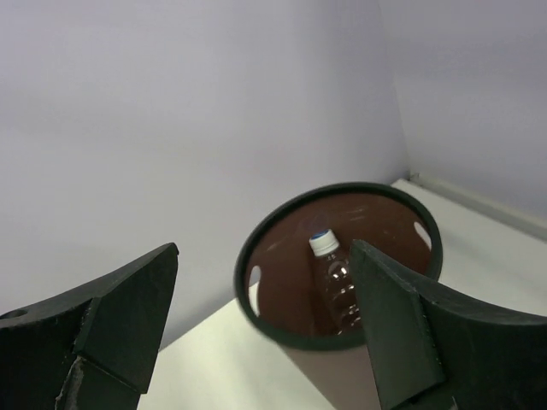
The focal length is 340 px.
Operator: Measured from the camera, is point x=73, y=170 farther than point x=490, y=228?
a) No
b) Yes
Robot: a
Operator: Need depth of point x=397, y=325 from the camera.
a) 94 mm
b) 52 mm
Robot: a
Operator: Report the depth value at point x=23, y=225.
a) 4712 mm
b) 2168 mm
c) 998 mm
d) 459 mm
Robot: d
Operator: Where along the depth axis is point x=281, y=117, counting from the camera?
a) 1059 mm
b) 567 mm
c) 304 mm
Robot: b
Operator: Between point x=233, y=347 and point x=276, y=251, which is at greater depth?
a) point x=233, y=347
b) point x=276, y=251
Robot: a
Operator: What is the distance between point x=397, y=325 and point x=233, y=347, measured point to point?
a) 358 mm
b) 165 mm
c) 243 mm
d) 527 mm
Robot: d
